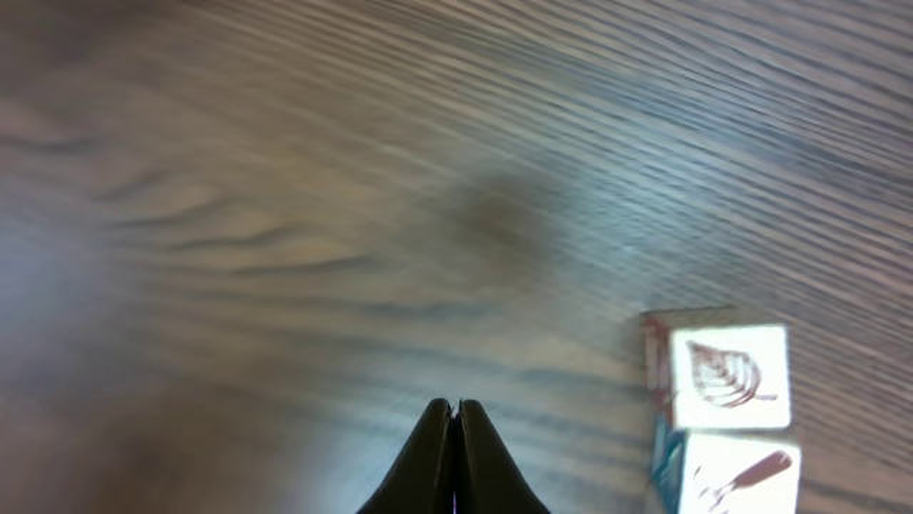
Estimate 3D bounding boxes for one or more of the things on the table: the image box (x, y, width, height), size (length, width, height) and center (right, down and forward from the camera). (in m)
1. white picture cube: [643, 313, 149, 117], [0.032, 0.029, 0.031], [0.078, 0.032, 0.144] m

